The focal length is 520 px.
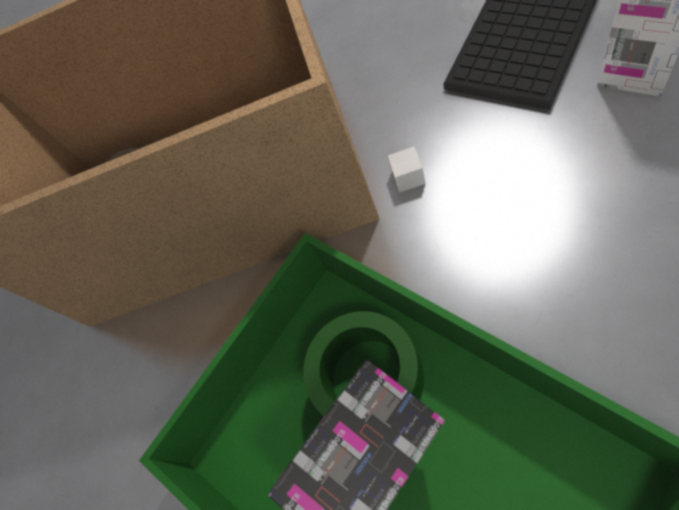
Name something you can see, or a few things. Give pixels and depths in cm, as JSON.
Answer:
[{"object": "block", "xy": [406, 169], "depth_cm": 57.3}, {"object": "box", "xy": [359, 448], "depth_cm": 37.4}]

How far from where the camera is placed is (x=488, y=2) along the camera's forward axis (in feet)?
2.21

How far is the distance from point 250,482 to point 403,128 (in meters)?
0.43

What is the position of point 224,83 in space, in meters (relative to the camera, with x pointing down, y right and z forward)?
(-0.227, -0.153, 0.685)

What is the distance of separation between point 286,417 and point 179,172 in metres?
0.26

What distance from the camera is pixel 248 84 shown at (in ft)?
2.28

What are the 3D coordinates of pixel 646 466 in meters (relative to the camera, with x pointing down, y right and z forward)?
(0.173, 0.252, 0.424)

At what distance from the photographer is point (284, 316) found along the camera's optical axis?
54.9 centimetres

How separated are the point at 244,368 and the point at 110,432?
0.579 ft

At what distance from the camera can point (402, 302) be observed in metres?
0.49

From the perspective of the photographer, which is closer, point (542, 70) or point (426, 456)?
point (426, 456)

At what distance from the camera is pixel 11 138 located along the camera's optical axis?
0.60 m

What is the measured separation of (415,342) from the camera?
518 mm

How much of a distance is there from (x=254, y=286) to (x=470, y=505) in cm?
31.8

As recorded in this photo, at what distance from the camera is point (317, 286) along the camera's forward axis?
573 millimetres

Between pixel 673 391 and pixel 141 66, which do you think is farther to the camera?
pixel 141 66

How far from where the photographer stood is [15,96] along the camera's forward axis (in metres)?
0.62

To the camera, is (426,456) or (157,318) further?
(157,318)
